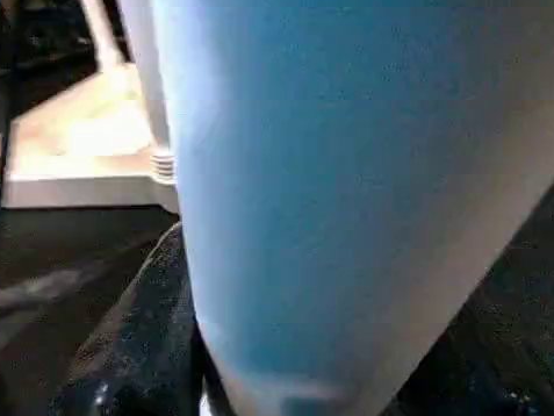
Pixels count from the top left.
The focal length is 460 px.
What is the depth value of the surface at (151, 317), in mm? Approximately 70 mm
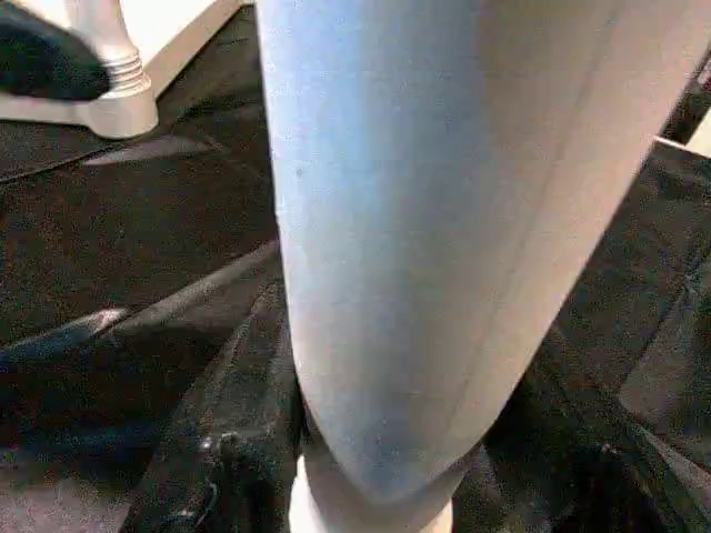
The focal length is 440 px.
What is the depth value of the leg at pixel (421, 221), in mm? Approximately 45 mm
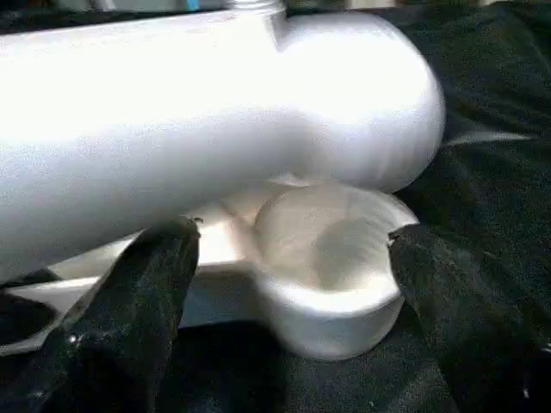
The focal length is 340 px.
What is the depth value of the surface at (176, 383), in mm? Approximately 175 mm
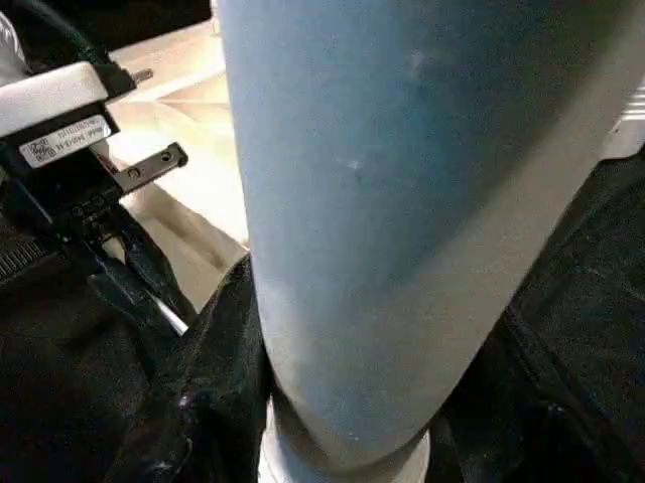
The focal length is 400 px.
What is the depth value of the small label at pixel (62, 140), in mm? Approximately 170 mm
